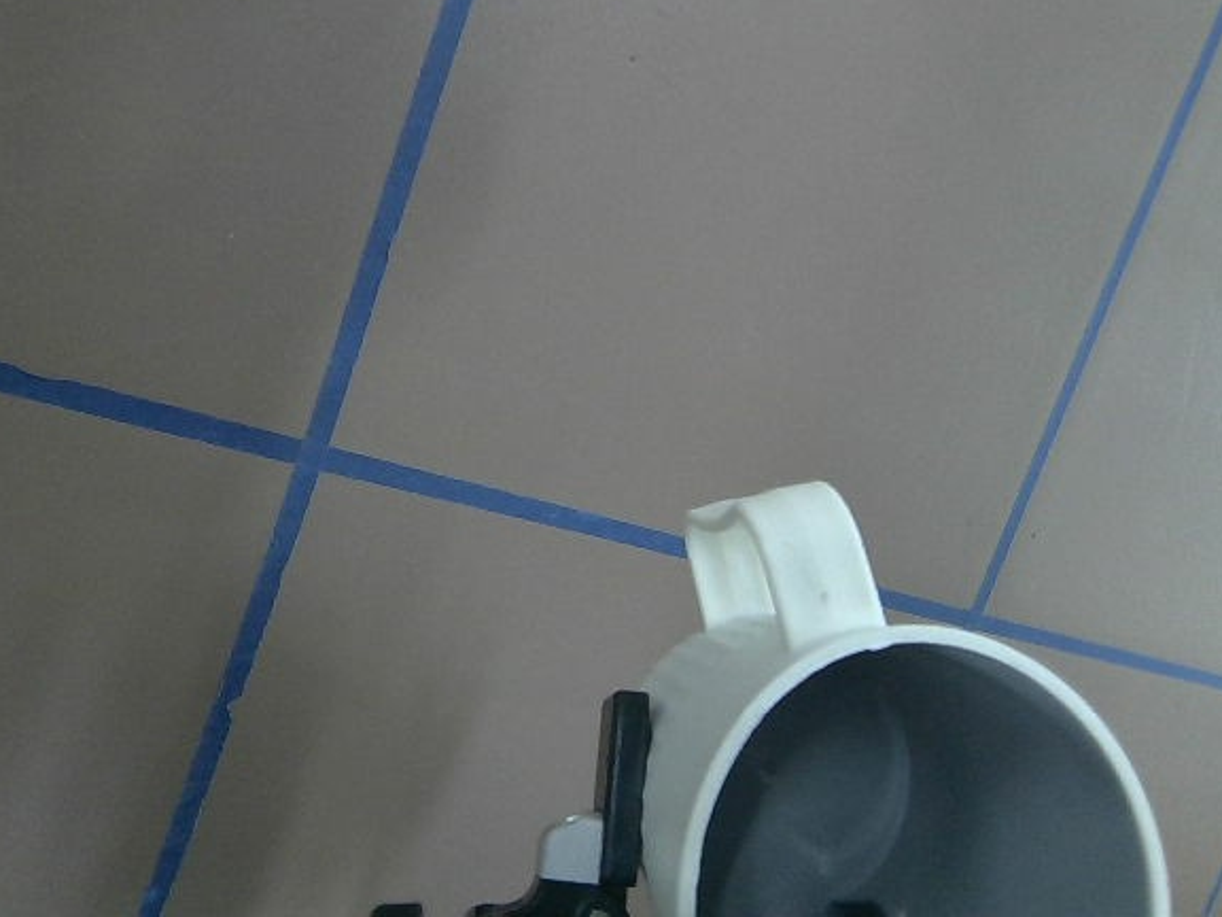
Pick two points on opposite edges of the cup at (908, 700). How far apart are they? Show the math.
True span ≈ 9.4 cm
Opposite edges: (652, 700), (1083, 700)
Apparent span = 1083 - 652 = 431 px
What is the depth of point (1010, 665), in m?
0.217
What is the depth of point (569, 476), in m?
0.420
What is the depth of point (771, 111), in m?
0.421
